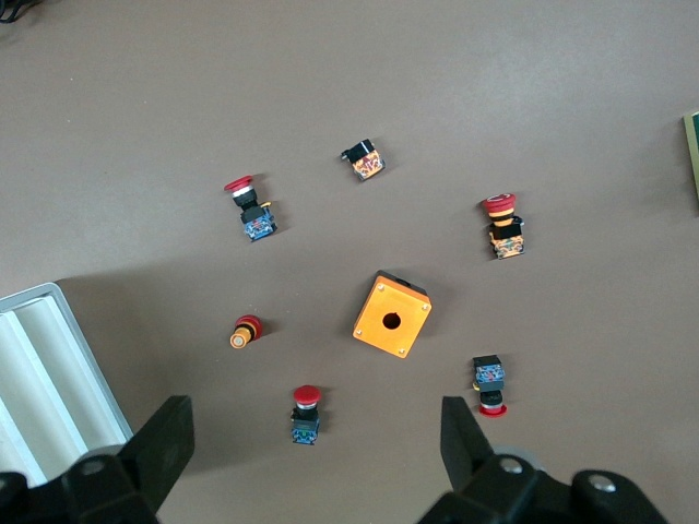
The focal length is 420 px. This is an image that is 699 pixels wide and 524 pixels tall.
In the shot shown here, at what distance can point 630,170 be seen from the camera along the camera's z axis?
1.692 feet

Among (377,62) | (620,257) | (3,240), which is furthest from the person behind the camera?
(3,240)

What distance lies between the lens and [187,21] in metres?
0.510

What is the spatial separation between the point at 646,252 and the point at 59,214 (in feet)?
2.572

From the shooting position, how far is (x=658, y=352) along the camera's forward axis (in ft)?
1.863

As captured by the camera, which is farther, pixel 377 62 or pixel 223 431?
pixel 223 431

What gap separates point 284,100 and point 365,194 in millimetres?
153

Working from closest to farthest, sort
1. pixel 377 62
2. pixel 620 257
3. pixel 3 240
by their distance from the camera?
pixel 377 62, pixel 620 257, pixel 3 240

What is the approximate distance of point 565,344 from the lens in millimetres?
574

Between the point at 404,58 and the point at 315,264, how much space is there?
0.279 metres

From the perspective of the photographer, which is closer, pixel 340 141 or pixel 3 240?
pixel 340 141

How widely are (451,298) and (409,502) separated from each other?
1.106 feet

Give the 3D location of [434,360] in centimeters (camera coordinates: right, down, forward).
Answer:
(11.4, 13.2, 59.3)

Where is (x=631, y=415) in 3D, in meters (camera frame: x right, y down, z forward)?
(0.395, 0.210, 0.592)

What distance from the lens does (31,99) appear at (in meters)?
0.545

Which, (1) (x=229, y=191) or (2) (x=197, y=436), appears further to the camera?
(2) (x=197, y=436)

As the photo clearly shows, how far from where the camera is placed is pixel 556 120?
1.667 feet

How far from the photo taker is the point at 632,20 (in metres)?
0.478

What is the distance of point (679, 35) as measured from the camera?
478 mm

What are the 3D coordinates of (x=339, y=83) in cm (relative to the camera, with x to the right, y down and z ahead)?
(-1.6, -22.4, 51.4)

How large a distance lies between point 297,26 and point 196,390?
0.517m

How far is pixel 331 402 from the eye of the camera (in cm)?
61.9

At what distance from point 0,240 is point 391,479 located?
668 millimetres
